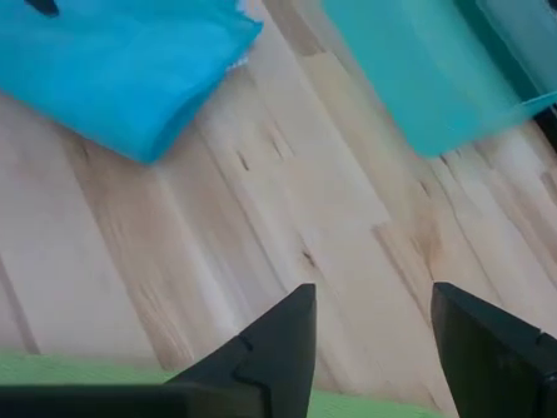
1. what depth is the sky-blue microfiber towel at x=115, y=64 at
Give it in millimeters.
It's 246 millimeters away.
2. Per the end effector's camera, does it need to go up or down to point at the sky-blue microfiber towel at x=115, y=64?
Up in the wrist-cam view.
